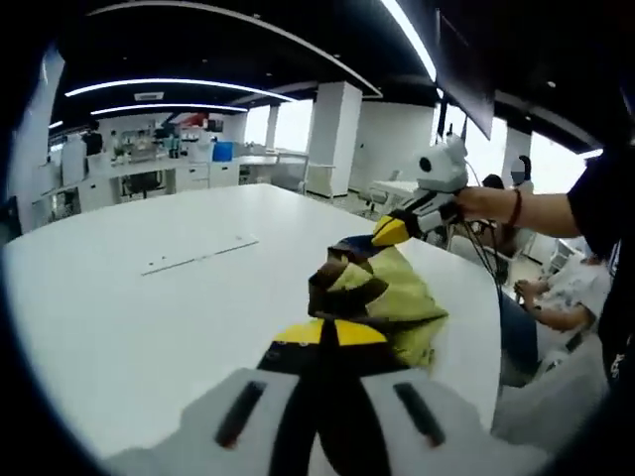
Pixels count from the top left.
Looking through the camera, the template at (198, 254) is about 396 millimetres away.
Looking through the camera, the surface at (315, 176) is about 4045 millimetres away.
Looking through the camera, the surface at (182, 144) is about 4071 millimetres away.
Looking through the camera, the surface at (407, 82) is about 3341 millimetres away.
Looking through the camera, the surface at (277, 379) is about 61 millimetres away.
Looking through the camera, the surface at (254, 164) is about 2515 millimetres away.
